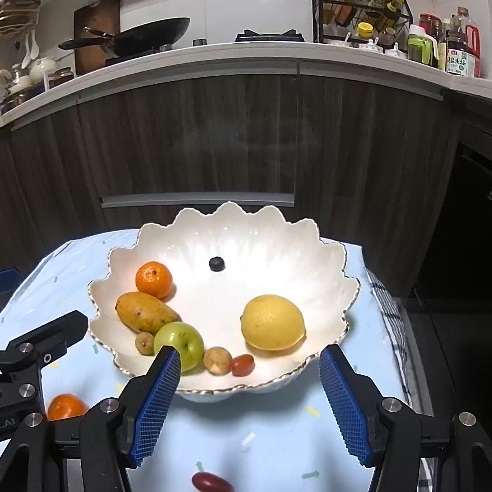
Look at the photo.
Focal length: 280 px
Which is at less depth: the red oblong fruit at (213, 486) or the white scalloped bowl? Reply in plain English.
Closer: the red oblong fruit
Which is at less depth: the green apple or the tangerine at (154, 278)? Reply in plain English.
Closer: the green apple
Let's figure out how wide the lemon is. In cm, please. Reply in plain English.
Best guess: 5.9 cm.
